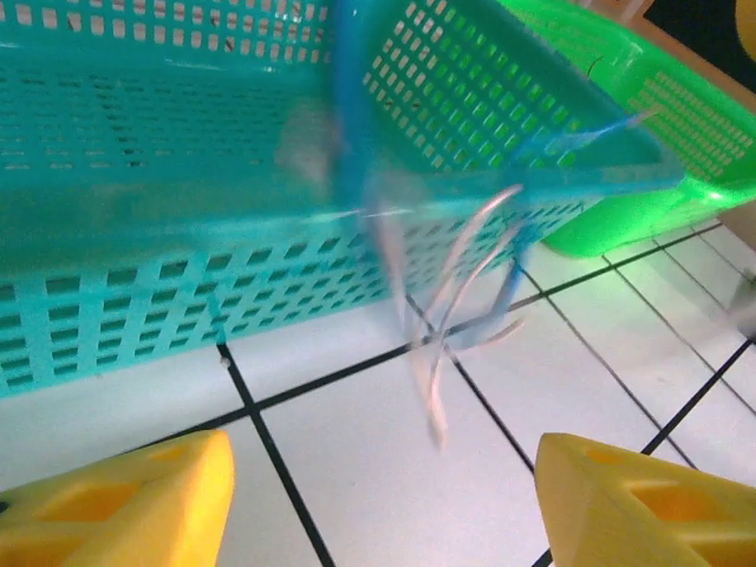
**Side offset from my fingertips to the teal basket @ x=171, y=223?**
left: 3.3 centimeters

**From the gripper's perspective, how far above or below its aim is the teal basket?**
up: 4.9 centimeters

